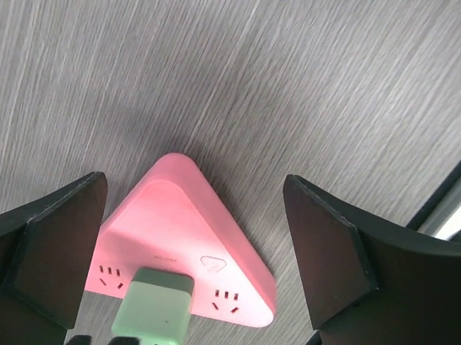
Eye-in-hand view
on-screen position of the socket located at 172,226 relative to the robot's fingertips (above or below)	Below
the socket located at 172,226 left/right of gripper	Left
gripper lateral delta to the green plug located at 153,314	Left: 0.024 meters
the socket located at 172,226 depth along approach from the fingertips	0.008 meters
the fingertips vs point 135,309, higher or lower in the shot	Higher
